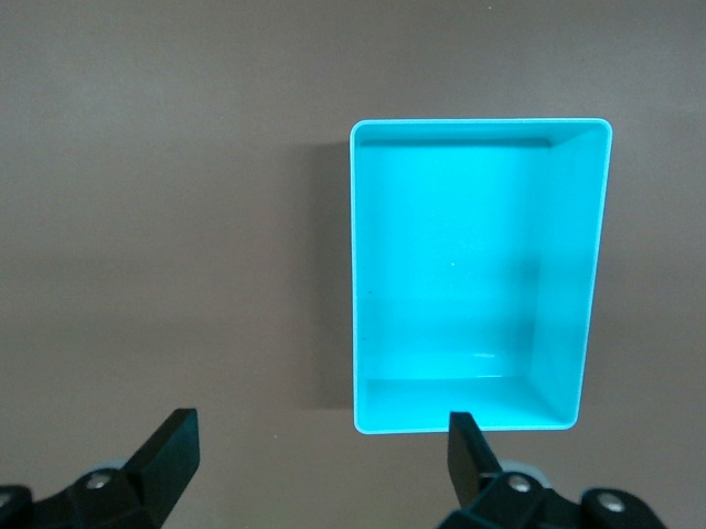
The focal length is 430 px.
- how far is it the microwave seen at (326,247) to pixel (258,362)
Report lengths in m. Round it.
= not in view
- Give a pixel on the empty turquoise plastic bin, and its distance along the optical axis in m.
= (370,265), 0.51m
